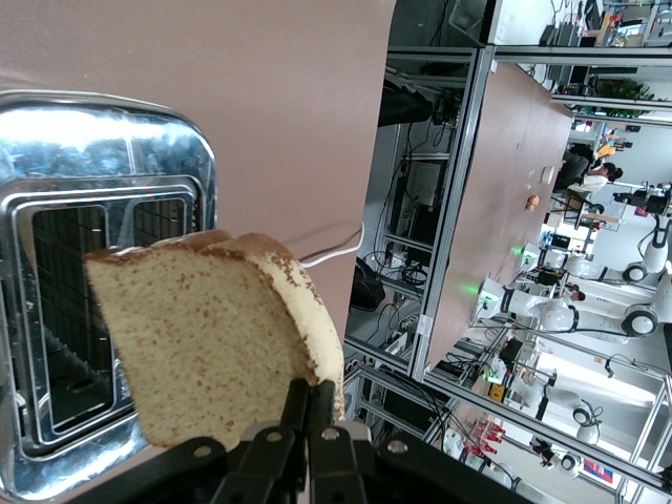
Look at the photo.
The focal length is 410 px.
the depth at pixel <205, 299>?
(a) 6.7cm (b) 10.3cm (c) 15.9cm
c
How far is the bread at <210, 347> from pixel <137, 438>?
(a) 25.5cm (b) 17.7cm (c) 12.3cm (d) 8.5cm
b
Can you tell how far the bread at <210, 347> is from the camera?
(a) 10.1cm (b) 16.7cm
b
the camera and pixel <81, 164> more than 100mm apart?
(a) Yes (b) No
a
